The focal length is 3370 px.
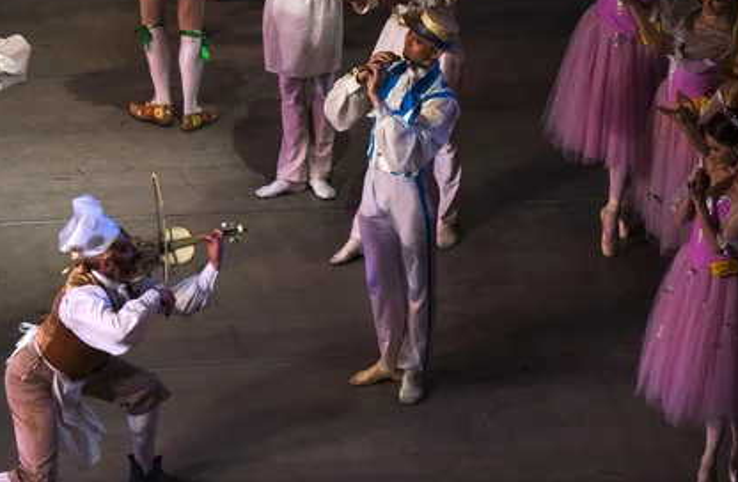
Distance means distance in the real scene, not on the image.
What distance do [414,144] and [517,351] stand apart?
177 cm

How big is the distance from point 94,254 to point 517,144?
19.1 ft

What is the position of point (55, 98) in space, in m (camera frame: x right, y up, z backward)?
(-1.47, 0.67, -15.79)

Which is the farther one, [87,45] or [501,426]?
[87,45]

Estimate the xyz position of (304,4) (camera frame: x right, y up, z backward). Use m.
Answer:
(-0.26, 0.94, -13.40)

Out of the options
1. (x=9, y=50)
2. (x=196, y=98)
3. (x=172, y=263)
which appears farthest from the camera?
(x=196, y=98)

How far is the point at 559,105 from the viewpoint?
534 inches

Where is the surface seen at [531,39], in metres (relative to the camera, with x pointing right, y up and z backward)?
(0.82, 1.02, -17.12)

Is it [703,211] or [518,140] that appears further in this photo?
[518,140]

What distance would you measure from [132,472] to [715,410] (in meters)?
1.89

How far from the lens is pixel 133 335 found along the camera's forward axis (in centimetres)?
956

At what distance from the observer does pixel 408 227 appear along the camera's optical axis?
437 inches

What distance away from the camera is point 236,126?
50.2 feet

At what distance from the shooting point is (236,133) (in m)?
15.2

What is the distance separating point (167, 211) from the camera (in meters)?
13.9

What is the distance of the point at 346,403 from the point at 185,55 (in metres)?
3.41

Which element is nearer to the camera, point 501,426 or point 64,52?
point 501,426

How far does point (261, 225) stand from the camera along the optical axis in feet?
45.2

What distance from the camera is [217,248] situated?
9.67 metres

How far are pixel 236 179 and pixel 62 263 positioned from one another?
55.3 inches

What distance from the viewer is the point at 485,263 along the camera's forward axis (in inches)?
527

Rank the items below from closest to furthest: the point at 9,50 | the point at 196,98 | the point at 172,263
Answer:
1. the point at 172,263
2. the point at 9,50
3. the point at 196,98

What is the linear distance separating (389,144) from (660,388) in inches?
45.9
